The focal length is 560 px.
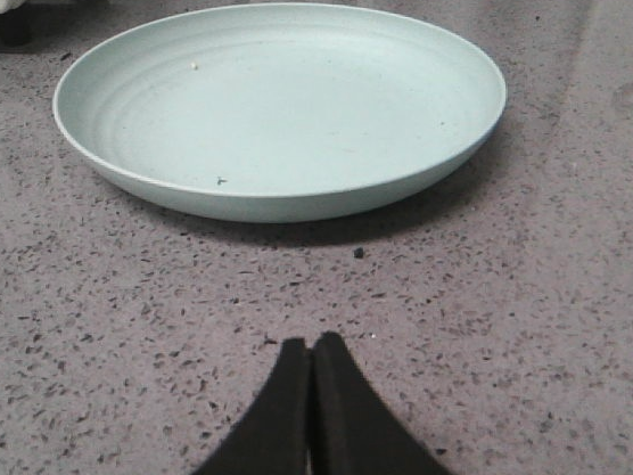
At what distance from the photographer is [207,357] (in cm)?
16.5

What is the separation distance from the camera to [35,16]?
39.7 centimetres

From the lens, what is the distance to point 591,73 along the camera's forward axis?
1.047 ft

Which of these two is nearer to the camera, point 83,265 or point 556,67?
point 83,265

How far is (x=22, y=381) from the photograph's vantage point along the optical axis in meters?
0.16

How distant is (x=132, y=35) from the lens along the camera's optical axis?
11.65 inches

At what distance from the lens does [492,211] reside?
21.8cm

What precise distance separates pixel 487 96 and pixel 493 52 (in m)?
0.11

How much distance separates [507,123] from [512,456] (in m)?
0.18

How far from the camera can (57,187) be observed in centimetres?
23.3

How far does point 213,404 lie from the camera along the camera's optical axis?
0.501ft

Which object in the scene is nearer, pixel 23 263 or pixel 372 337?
pixel 372 337

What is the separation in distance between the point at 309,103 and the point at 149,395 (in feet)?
0.58

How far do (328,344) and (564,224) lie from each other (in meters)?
0.14

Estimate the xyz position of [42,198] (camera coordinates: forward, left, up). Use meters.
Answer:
(0.226, 0.110, 0.016)

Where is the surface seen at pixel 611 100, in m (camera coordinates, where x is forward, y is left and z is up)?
(0.292, -0.154, 0.071)

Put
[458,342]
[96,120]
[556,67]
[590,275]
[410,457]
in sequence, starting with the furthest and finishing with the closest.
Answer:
1. [556,67]
2. [96,120]
3. [590,275]
4. [458,342]
5. [410,457]

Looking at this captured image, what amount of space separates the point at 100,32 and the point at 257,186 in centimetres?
22.1

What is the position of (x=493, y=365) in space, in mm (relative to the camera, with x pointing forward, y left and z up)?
(162, -51, -37)

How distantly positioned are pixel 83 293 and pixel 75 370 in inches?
1.24

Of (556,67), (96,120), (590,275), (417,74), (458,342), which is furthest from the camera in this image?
(556,67)

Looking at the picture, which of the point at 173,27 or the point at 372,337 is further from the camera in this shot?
the point at 173,27

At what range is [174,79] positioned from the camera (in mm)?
303
